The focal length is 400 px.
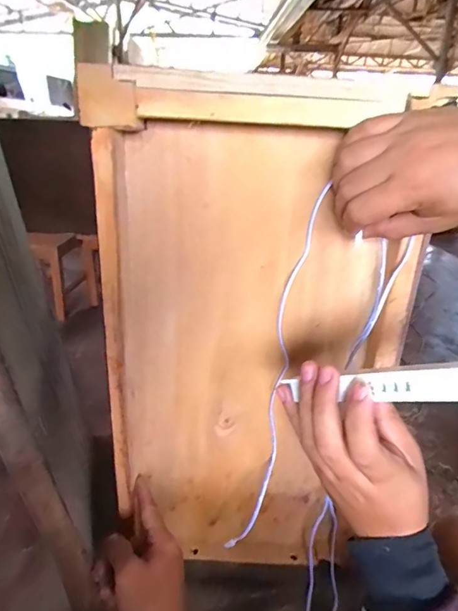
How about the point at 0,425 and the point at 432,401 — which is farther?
the point at 0,425

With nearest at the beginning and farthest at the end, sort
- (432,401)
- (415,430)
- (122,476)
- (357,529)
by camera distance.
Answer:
(432,401), (357,529), (122,476), (415,430)

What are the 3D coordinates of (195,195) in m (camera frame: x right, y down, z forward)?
(-0.032, -0.104, 0.368)

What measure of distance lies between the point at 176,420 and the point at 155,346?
0.339 ft

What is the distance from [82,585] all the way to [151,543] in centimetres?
8.9

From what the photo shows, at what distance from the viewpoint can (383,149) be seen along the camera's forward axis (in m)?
0.294

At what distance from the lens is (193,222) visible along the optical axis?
37.8cm

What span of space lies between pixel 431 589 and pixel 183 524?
1.076 feet

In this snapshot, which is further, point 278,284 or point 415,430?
point 415,430

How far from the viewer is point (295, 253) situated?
0.388 m

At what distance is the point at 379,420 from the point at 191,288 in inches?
8.39

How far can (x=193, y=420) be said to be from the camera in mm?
476

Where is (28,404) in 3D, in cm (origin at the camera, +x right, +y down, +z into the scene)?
(-17.5, 8.5, 35.2)

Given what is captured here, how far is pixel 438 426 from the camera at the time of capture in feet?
4.933

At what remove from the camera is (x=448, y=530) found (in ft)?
1.914

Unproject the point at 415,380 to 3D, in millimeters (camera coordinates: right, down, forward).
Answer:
(120, 47, 254)

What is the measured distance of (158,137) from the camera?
350mm

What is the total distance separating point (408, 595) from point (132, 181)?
1.345 feet

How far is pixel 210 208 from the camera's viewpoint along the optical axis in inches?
14.67

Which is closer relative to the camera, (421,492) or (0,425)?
(421,492)

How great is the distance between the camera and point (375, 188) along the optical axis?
0.293 metres

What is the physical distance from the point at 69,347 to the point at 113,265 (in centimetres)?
180.1

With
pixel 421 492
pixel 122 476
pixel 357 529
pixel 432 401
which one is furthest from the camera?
pixel 122 476
